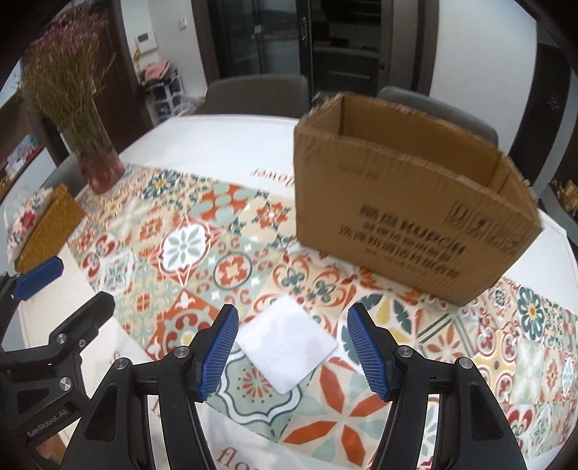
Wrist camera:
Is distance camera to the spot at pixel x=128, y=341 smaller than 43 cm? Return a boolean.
True

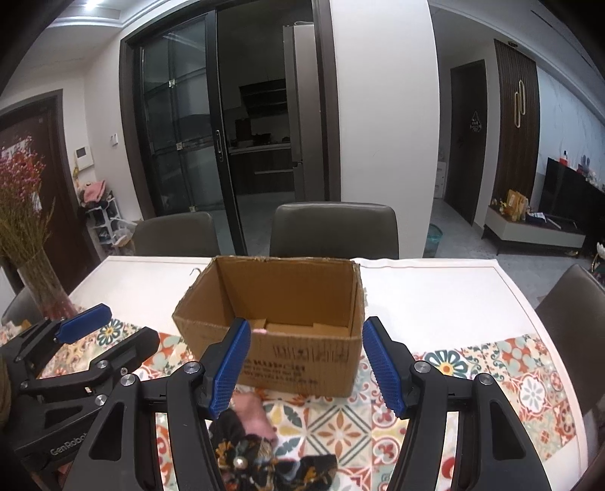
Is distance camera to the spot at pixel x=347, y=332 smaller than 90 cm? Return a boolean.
True

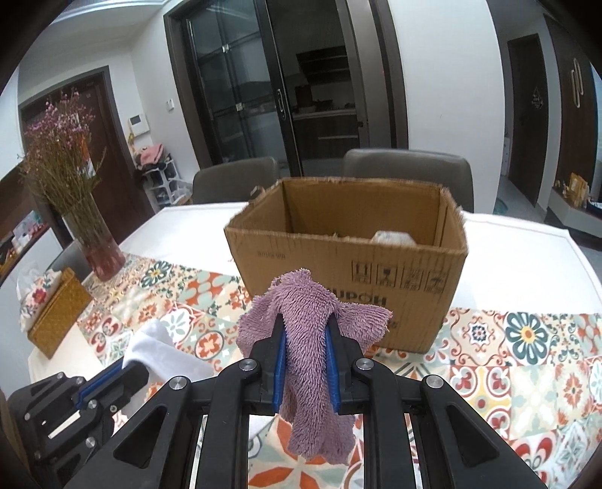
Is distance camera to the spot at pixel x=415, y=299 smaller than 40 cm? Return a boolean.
True

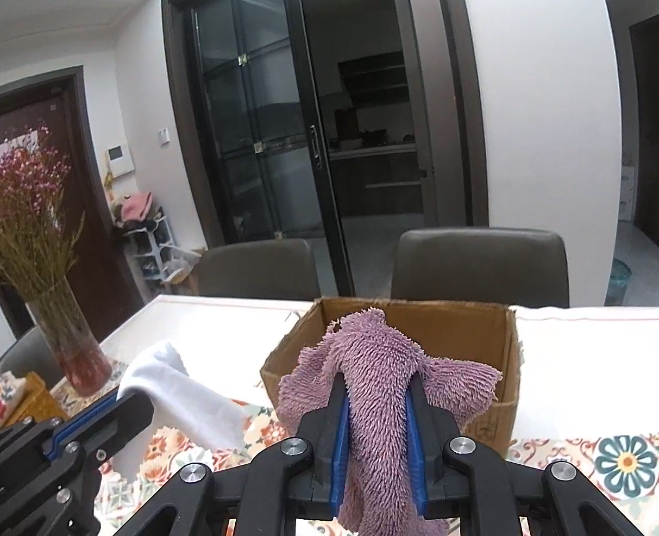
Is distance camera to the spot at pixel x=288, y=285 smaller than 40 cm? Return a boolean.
False

